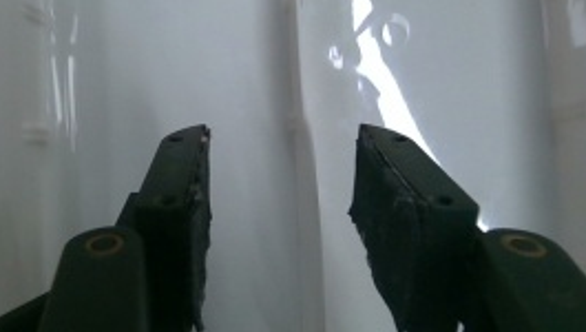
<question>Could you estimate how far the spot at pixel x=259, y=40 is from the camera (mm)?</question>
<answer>About 155 mm from the camera.</answer>
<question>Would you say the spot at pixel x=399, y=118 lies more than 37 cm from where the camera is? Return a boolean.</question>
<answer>False</answer>
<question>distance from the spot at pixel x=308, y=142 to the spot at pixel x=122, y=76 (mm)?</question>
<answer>Best guess: 65 mm.</answer>
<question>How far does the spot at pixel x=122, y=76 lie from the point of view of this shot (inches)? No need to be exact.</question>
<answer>The spot at pixel x=122, y=76 sits about 6 in away.</answer>
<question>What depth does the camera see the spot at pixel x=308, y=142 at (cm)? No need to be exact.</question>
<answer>The camera is 16 cm from the spot at pixel x=308, y=142.</answer>
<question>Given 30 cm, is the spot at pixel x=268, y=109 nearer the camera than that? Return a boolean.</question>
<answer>True</answer>
